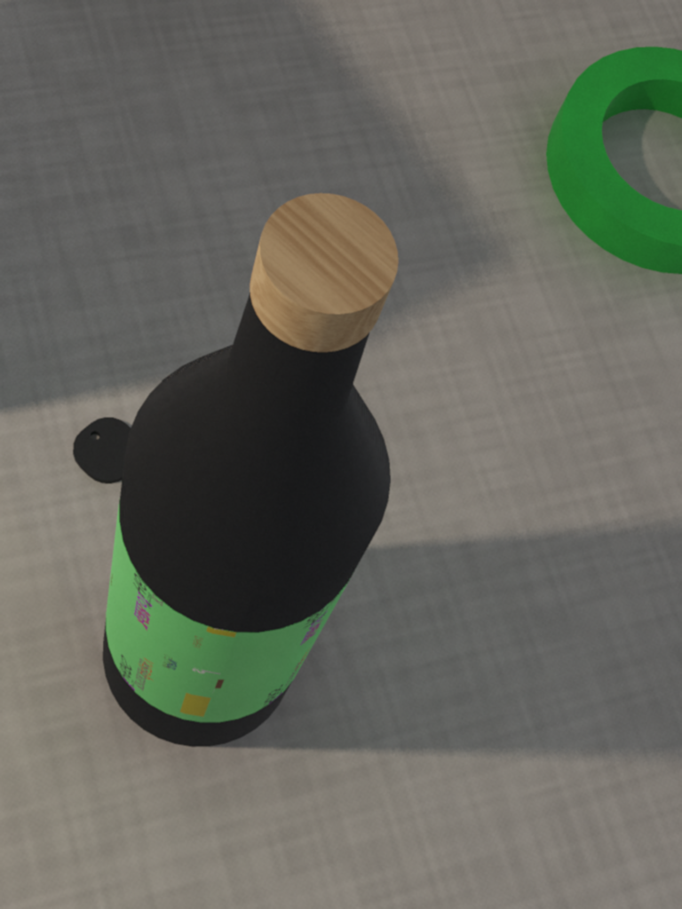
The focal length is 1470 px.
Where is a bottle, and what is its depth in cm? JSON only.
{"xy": [252, 486], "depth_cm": 37.4}
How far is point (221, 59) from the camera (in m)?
0.703
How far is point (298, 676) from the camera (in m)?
0.586
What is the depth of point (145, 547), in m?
0.411
